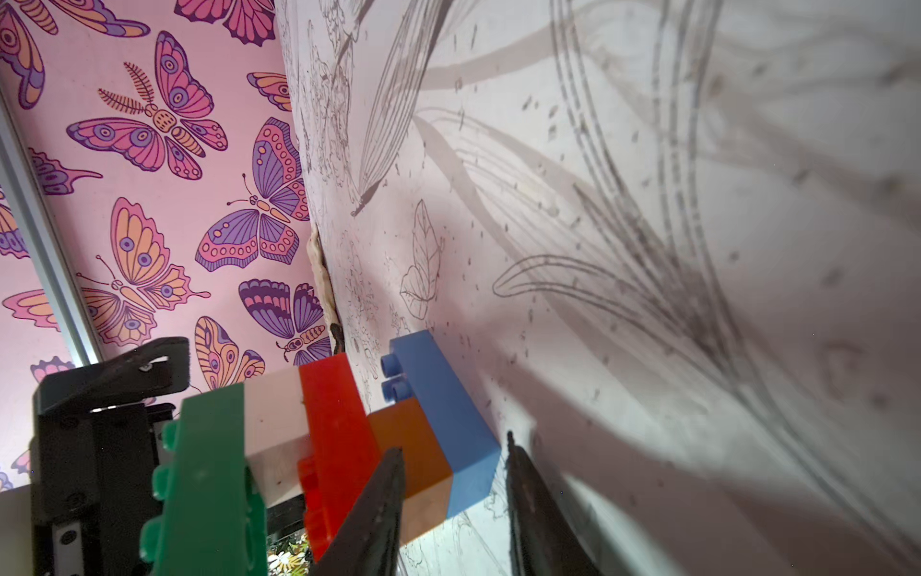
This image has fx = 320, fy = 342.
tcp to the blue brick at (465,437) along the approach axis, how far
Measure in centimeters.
1.6 cm.
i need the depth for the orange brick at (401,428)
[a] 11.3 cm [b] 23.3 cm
a
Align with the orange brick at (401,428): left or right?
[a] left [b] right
a
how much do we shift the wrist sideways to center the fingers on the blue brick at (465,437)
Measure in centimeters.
Right by 0.4 cm.
